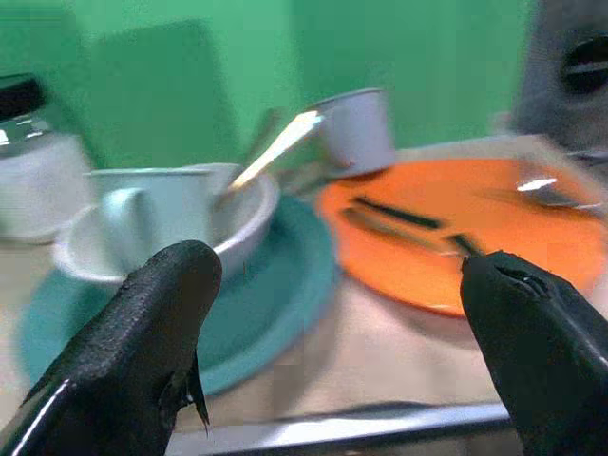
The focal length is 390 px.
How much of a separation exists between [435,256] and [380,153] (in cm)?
13.3

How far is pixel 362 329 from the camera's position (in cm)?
26.0

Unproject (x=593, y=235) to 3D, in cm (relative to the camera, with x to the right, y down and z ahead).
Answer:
(21.4, 0.3, 29.1)

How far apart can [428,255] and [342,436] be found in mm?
154

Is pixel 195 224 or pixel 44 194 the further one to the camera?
pixel 44 194

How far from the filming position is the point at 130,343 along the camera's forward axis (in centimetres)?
6.0

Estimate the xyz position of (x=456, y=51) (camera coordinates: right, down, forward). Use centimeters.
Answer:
(16.2, -19.7, 42.2)

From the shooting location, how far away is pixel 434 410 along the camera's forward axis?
0.701ft

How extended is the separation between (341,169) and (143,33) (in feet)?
0.81

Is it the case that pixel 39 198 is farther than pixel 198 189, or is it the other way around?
pixel 39 198

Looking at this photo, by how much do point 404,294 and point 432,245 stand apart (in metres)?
0.07

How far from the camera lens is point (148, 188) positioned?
0.25m

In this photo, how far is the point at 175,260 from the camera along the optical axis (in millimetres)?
81

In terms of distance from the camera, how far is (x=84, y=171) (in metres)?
0.42

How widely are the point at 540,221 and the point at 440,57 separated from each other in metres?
0.22

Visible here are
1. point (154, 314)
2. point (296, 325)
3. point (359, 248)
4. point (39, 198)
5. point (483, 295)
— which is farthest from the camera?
point (39, 198)

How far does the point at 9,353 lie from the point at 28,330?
0.116 ft

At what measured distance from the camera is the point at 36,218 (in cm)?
39.6

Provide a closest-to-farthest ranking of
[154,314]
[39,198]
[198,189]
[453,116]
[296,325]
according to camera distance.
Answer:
[154,314], [296,325], [198,189], [39,198], [453,116]

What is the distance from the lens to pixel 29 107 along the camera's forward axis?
0.37m

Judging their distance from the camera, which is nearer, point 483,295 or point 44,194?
point 483,295

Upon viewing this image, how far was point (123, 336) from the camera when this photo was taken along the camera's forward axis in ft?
0.20

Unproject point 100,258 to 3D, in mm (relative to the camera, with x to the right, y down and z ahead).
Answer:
(-150, 20, 275)
